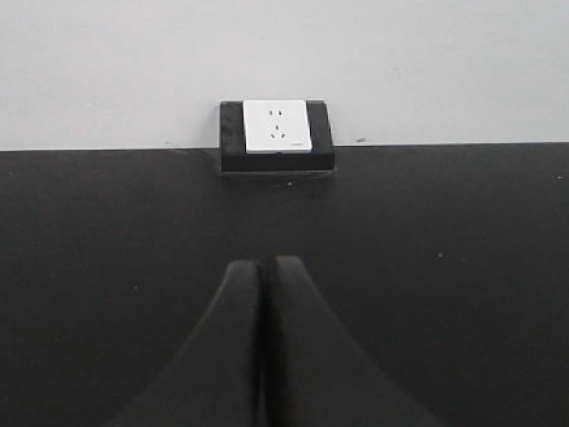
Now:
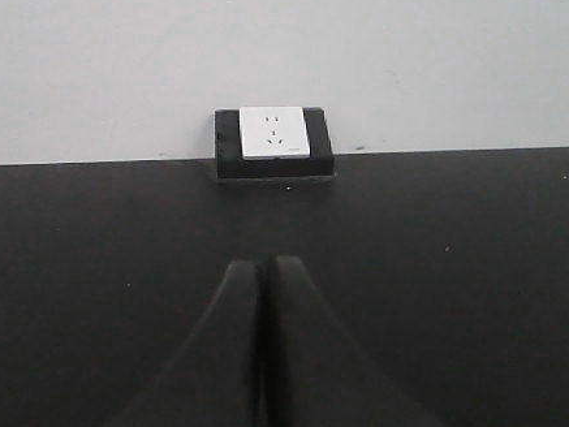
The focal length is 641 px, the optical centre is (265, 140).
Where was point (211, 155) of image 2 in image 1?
[216, 145]
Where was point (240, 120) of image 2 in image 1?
[244, 113]
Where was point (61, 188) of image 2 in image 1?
[69, 177]
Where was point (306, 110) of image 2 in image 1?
[309, 103]
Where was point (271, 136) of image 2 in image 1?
[274, 130]
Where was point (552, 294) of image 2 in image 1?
[539, 303]
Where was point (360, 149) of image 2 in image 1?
[360, 141]
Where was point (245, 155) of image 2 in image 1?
[248, 149]
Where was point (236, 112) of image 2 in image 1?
[240, 105]
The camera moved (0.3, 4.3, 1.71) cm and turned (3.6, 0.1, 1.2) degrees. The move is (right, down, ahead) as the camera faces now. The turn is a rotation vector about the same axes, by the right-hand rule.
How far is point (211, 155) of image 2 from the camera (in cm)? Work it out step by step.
Same point in image 1: (216, 145)
Lens distortion: small
With the camera's turn undone = (216, 145) rotated by (-3.6, -0.1, -1.2) degrees = (215, 186)
Disparity in y = 186 - 155 = 31 px
Pixels from centre = 186 - 140 = 46 px
Depth = (focal length * move down - pixels from centre * move ahead) / disparity = (641 * 4.3 - 46 * 1.71) / 31 = (2756.3 - 78.66) / 31 = 2677.64 / 31 = 86.4 cm
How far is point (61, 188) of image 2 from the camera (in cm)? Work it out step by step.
Same point in image 1: (69, 177)
Lens distortion: small
With the camera's turn undone = (69, 177) rotated by (-3.6, -0.1, -1.2) degrees = (68, 222)
Disparity in y = 222 - 188 = 34 px
Pixels from centre = 222 - 140 = 82 px
Depth = (focal length * move down - pixels from centre * move ahead) / disparity = (641 * 4.3 - 82 * 1.71) / 34 = (2756.3 - 140.22) / 34 = 2616.08 / 34 = 76.9 cm
